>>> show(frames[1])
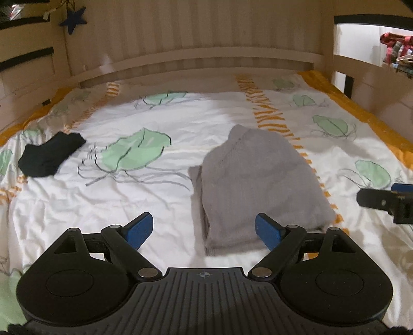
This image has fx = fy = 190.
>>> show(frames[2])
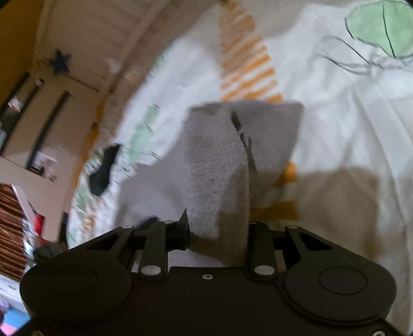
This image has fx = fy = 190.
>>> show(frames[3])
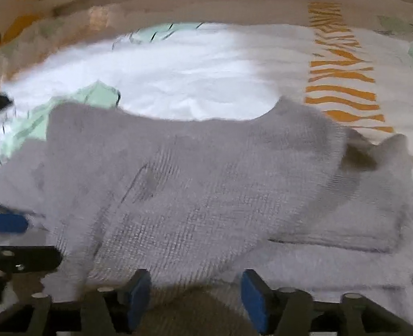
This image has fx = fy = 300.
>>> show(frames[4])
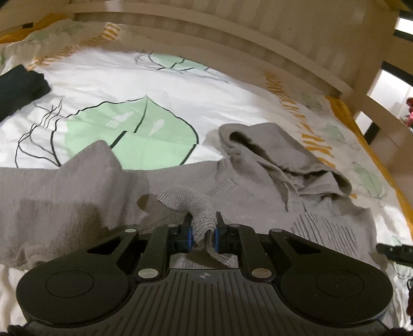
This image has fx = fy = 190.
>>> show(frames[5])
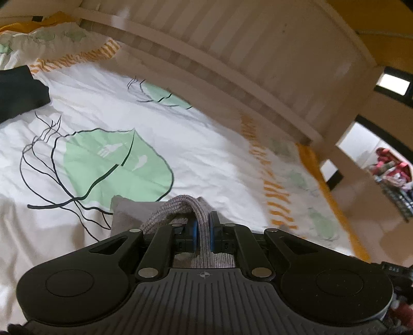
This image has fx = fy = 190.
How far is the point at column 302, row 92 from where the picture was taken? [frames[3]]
Approximately 365 mm.
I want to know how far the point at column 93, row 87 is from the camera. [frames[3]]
I'd estimate 529 mm.
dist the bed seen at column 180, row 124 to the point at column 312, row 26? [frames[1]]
The distance is about 1116 mm.
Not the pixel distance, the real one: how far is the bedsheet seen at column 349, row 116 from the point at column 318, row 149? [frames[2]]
roughly 36 mm
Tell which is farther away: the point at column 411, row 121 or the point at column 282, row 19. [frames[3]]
Probably the point at column 282, row 19.
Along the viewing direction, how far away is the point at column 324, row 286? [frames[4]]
About 47 mm.
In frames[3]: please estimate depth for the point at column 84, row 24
About 1010 mm from the camera.
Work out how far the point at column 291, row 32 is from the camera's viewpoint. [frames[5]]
Roughly 782 mm.
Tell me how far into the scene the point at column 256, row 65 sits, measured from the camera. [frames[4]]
Roughly 805 mm.
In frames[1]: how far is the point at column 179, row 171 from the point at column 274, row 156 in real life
They're about 202 mm apart.
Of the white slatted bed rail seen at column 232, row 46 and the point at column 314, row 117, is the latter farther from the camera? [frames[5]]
Yes.
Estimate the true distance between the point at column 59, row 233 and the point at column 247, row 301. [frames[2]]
Estimated: 1369 mm.
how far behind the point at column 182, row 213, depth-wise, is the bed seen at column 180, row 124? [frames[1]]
314 mm, approximately.
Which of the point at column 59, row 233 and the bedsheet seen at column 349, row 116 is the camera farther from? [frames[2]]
That would be the point at column 59, row 233.
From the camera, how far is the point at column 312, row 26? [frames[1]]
807 mm, roughly.
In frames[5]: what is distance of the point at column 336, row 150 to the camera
The depth is 961 mm.
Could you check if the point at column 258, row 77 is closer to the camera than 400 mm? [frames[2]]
Yes.
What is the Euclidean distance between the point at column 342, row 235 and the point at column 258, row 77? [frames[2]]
It comes to 207 mm.
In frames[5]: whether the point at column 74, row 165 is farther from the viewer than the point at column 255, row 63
No.
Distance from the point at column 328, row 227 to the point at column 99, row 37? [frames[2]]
Close to 1473 mm.
